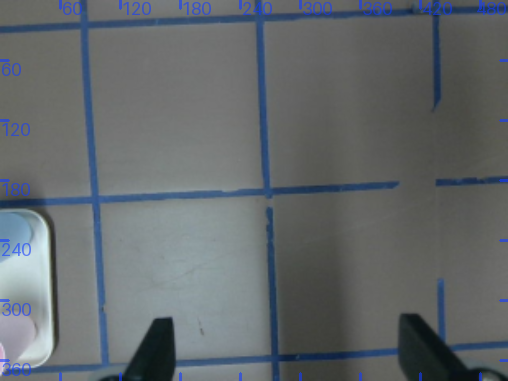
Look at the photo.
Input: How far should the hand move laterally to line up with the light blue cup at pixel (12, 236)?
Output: Left by 0.320 metres.
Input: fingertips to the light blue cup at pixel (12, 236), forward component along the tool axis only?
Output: 0.295 metres.
